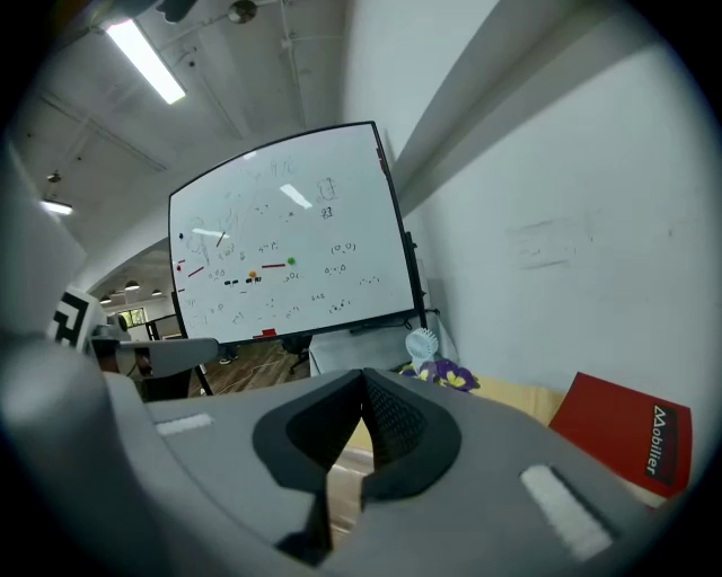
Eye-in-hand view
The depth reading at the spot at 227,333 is 63.1 cm.
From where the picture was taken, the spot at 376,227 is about 63.3 cm away.
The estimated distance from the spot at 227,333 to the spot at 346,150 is 95.6 cm.
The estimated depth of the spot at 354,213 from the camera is 62.6 cm.
